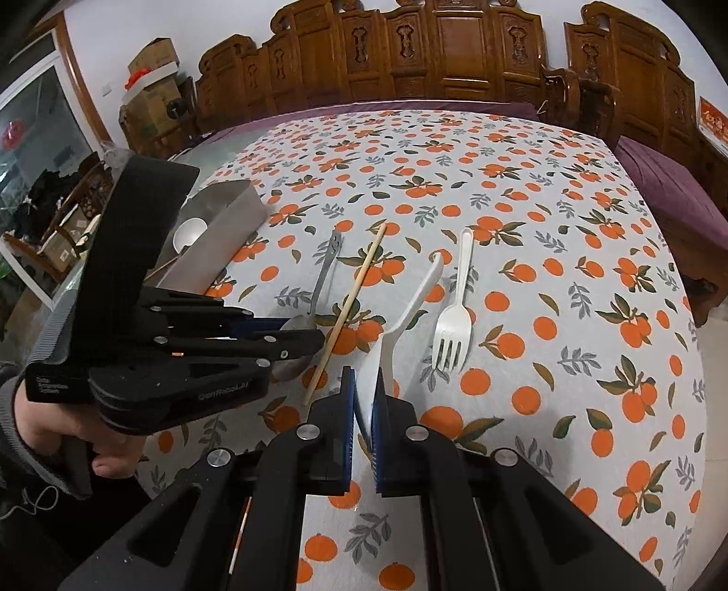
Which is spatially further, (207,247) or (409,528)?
(207,247)

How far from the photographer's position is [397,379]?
0.622ft

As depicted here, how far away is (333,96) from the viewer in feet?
3.821

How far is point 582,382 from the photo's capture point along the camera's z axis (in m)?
0.155

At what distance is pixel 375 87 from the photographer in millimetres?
1065

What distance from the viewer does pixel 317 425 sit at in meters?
0.079

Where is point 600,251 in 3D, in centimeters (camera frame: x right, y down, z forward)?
(24.6, -4.9, 22.0)

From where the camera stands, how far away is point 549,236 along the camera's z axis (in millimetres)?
246

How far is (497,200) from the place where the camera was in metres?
0.294

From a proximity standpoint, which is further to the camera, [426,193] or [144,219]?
[426,193]

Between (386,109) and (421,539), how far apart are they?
1.207 metres

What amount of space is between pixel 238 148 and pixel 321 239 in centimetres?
55.7

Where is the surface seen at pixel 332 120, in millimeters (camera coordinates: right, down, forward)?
(-77, -435, 613)

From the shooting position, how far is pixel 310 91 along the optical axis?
1192mm

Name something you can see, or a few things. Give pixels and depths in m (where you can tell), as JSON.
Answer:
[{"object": "white plastic fork", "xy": [454, 313], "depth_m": 0.190}, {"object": "white plastic spoon", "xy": [401, 323]}, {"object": "metal spoon", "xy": [289, 370], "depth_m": 0.202}, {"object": "metal tray", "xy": [233, 225], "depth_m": 0.309}]

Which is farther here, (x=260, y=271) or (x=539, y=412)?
(x=260, y=271)

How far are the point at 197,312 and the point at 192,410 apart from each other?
0.273 ft

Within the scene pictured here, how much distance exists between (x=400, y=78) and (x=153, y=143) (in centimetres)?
157.4
